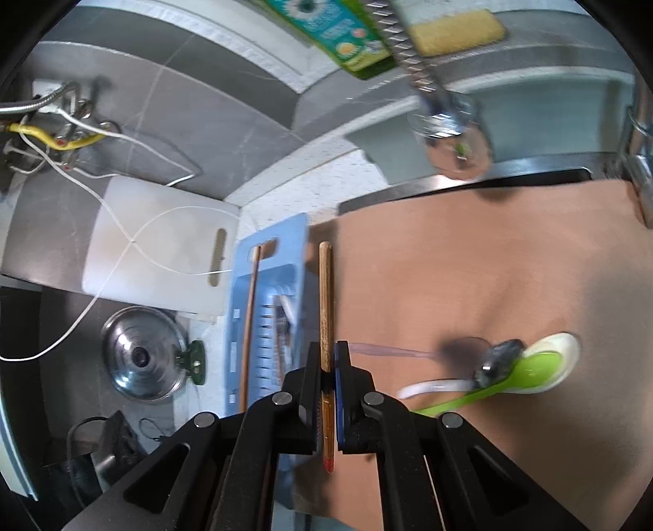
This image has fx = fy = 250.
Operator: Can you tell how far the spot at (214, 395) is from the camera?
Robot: 54.2 centimeters.
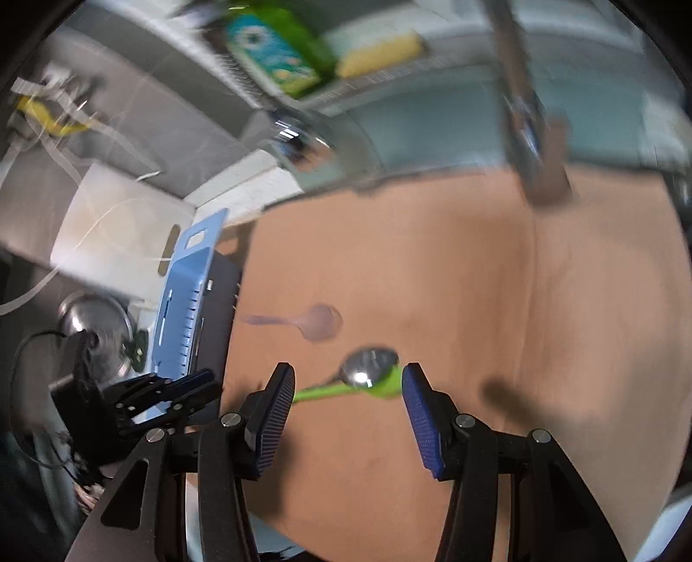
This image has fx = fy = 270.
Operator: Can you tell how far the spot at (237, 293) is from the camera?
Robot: 37.5 centimeters.
